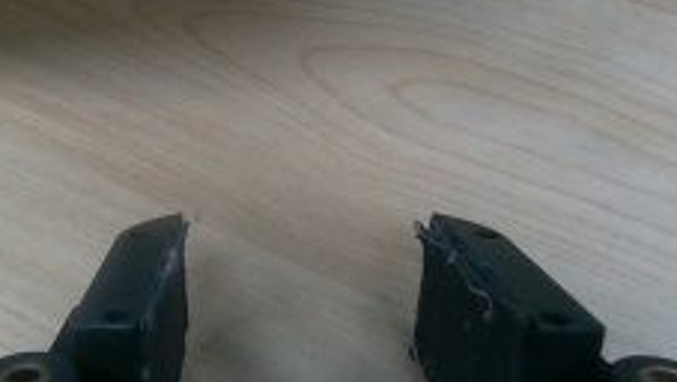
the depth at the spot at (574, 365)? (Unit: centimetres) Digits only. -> 7.2
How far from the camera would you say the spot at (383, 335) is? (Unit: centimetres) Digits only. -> 11.5
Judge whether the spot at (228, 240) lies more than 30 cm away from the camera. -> No
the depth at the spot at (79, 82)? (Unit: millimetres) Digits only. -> 143
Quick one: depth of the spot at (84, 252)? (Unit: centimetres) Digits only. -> 12.0
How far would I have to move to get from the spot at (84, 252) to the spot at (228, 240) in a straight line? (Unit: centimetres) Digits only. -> 2.8
